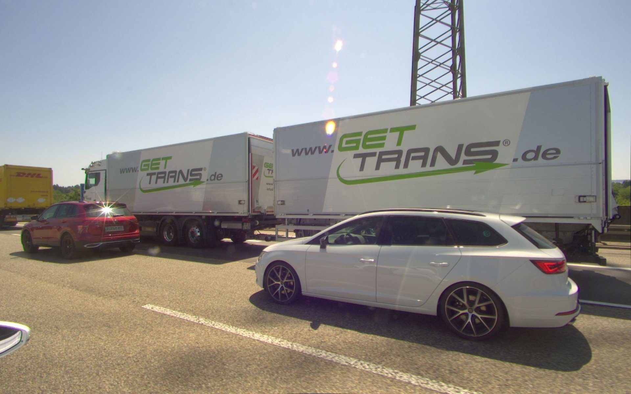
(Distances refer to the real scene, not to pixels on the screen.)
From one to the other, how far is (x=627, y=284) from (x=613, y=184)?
2096 mm

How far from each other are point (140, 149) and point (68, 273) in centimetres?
659

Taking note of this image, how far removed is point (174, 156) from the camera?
11.7 meters

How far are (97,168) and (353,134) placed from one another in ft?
42.0

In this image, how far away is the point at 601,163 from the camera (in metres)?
5.64

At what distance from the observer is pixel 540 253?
135 inches

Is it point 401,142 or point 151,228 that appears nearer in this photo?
point 401,142

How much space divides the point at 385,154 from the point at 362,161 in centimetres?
59

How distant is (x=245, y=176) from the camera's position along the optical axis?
9.93m

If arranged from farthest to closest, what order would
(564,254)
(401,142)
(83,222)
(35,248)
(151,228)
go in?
1. (151,228)
2. (35,248)
3. (83,222)
4. (401,142)
5. (564,254)

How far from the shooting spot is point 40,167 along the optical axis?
2202cm

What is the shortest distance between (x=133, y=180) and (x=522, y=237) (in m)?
13.6

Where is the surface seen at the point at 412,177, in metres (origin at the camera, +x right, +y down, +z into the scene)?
(2.20, -0.55, 7.32)

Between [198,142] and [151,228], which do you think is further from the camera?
[151,228]

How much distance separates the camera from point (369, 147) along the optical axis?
7.86m

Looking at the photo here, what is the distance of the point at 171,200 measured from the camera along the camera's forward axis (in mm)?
11788

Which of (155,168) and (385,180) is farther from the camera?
(155,168)

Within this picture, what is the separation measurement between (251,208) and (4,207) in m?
21.2

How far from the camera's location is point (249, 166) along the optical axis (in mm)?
9824

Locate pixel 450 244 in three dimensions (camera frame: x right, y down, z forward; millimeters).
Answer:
(1588, 473, 3812)

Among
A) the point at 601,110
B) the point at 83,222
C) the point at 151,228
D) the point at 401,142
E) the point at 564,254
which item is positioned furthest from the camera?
the point at 151,228

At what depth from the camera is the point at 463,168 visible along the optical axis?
6756mm

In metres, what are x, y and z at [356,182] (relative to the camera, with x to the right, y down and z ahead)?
(1.02, -0.49, 8.02)
